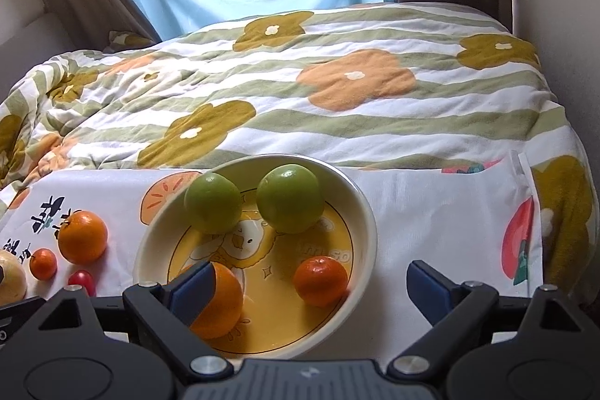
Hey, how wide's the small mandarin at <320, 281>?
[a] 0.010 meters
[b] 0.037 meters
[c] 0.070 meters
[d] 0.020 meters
[b]
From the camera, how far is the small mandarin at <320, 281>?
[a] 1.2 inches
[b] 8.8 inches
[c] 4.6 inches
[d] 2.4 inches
[b]
